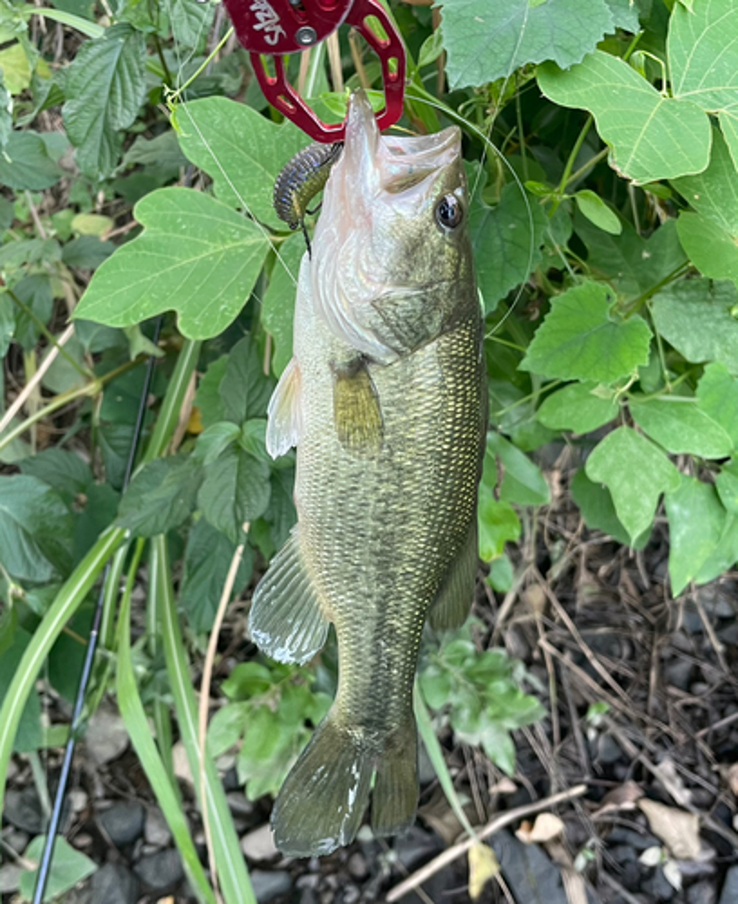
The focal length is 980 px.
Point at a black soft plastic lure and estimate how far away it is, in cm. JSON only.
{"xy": [302, 183], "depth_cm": 39.9}
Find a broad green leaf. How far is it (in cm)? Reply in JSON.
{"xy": [179, 266], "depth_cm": 48.8}
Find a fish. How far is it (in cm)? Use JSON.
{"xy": [375, 470], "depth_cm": 45.5}
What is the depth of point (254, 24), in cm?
36.2
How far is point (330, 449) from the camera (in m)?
0.457
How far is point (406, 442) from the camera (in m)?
0.450
